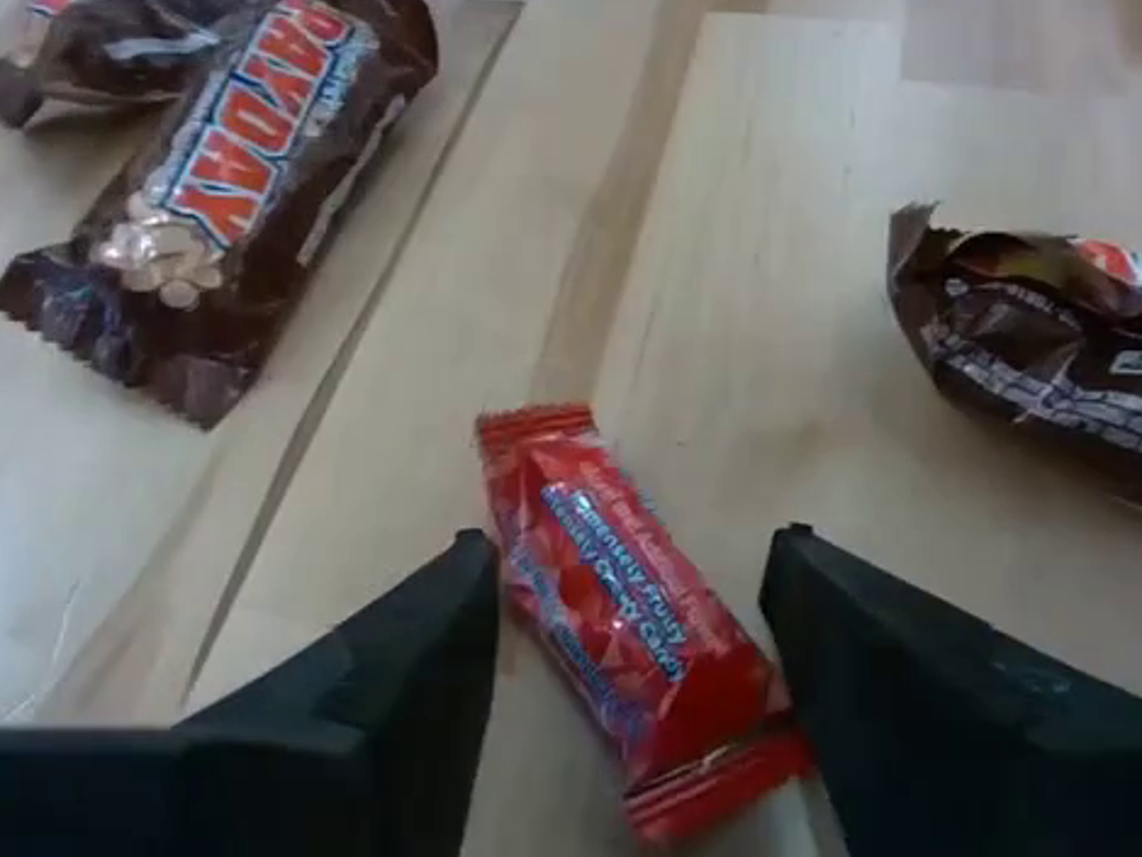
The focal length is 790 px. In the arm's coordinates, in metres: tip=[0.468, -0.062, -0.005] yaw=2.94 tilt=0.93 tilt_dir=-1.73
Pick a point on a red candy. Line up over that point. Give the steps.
Red candy: pixel (622, 619)
Going straight down, the gripper lands at: (640, 563)
Gap right in the image ~ -0.003 m
Gap up in the image ~ -0.012 m
Image right, in the arm's axes = (cos(yaw), sin(yaw)) = (cos(2.94), sin(2.94)) = (-0.980, 0.200)
Image up, in the arm's axes = (-sin(yaw), cos(yaw)) = (-0.200, -0.980)
Move = gap right * image right + gap up * image up = -0.003 * (-0.980, 0.200) + (-0.012) * (-0.200, -0.980) = (0.005, 0.011) m
Target = tip + move = (0.468, -0.062) + (0.005, 0.011) = (0.473, -0.051) m
Distance to move = sqrt(0.005**2 + 0.011**2) = 0.012 m
Lined up before moving (within 0.02 m)? 0.012 < 0.02, so yes
